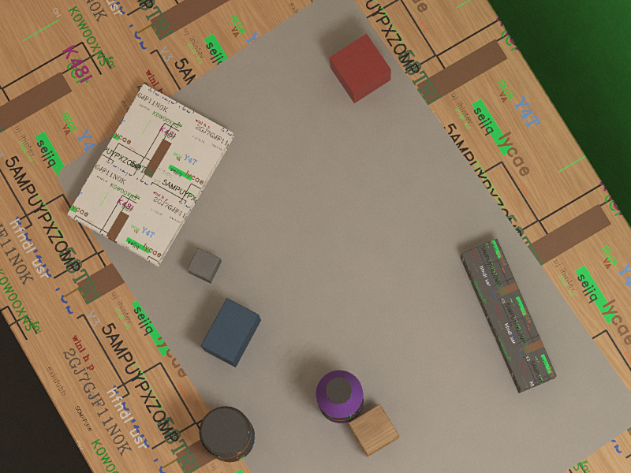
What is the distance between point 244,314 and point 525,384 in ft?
1.16

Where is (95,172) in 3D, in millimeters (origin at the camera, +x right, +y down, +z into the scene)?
(-276, -80, 2660)

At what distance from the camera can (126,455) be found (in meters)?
2.62

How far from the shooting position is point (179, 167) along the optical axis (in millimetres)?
2658

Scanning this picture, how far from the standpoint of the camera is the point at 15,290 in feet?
8.73

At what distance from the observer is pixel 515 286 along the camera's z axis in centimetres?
260.6

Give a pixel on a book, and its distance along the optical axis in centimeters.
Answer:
(151, 175), 265.7 centimeters

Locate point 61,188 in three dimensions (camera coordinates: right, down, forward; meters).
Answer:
(-0.321, -0.061, 2.679)

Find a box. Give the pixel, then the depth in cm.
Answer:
(231, 332), 258.5 cm

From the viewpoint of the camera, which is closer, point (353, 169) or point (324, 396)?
point (324, 396)

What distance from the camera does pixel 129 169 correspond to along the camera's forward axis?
8.724 ft

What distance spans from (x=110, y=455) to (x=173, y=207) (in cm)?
31.6

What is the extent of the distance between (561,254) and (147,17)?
0.60 m

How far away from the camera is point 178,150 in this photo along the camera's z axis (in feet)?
8.73

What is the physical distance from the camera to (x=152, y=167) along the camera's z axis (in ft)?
8.72

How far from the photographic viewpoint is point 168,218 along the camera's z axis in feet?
8.69

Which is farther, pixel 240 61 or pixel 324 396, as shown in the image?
pixel 240 61

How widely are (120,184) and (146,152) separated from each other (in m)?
0.05
